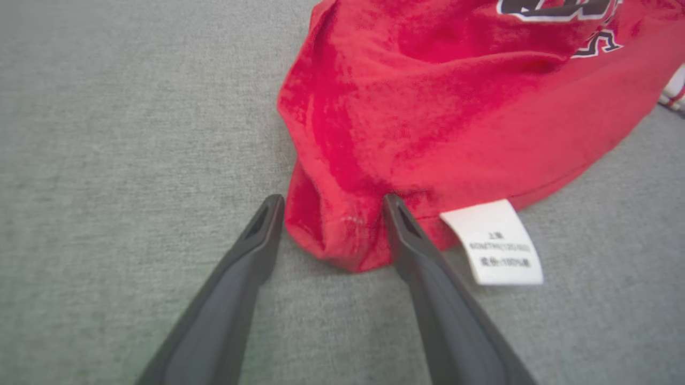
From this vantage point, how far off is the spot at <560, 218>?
4.6 in from the camera.
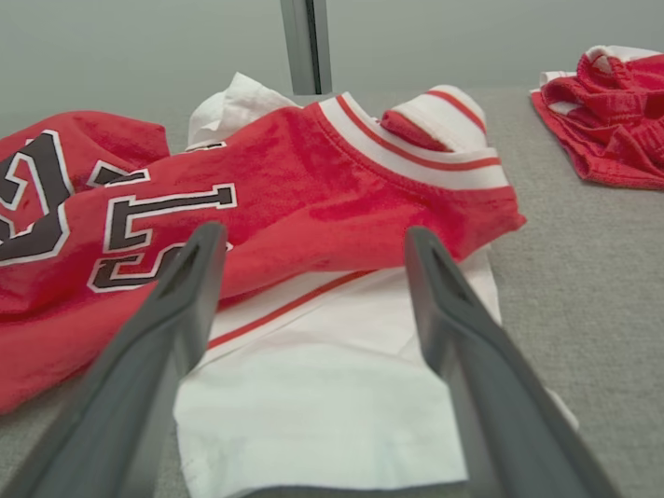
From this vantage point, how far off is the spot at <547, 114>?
12.9 in from the camera.
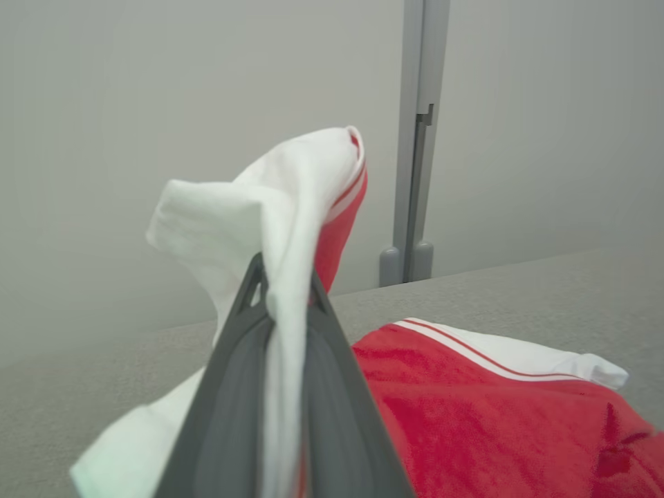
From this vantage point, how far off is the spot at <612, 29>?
22.0 in from the camera.
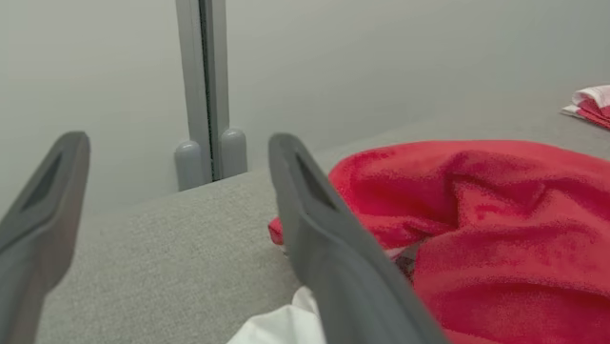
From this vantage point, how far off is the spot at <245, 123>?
26.3 in from the camera.
